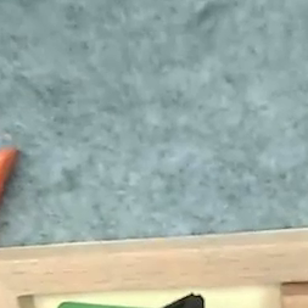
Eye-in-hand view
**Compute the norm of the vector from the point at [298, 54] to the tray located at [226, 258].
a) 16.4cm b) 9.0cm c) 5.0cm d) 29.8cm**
c) 5.0cm

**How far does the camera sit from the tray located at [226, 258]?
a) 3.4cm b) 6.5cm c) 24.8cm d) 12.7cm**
d) 12.7cm

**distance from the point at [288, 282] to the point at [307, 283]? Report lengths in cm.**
0.5cm

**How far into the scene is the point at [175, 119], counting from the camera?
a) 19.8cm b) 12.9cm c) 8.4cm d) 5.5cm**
b) 12.9cm

